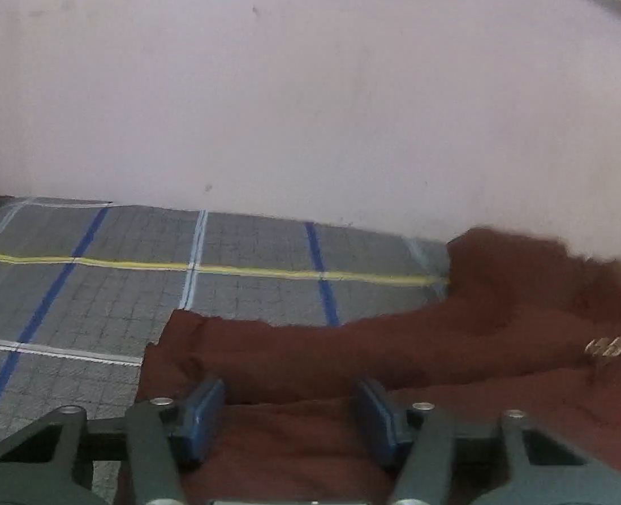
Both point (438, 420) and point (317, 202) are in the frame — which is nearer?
point (438, 420)

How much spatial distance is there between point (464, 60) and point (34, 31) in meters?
0.445

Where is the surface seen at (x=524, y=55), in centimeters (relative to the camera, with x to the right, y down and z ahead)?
(22.7, -21.1, 36.7)

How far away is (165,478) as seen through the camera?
6.5 cm

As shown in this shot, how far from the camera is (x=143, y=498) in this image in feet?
0.190

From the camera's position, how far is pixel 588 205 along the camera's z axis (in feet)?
1.464

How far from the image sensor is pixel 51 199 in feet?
1.332

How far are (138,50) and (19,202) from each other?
0.216 m

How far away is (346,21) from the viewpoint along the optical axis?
0.356 metres

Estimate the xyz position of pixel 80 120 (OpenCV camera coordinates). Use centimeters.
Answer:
(-23.8, -14.4, 37.9)

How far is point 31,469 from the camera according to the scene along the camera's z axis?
5.8 centimetres

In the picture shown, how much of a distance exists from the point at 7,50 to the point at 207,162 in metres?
0.274

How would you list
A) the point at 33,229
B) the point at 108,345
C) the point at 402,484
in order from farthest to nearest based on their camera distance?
the point at 33,229 > the point at 108,345 > the point at 402,484

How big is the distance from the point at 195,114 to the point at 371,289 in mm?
239

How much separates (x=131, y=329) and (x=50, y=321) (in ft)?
0.190

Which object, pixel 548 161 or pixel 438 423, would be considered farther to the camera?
pixel 548 161

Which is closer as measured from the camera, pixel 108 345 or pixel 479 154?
pixel 108 345

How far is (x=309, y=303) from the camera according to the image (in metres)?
0.291

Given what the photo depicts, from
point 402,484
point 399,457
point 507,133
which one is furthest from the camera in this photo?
point 507,133

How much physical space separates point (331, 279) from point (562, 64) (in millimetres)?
353

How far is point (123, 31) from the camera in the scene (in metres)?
0.344

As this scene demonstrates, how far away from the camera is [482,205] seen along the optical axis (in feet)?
1.457

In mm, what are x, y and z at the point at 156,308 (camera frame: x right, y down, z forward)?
(-102, 36, 262)
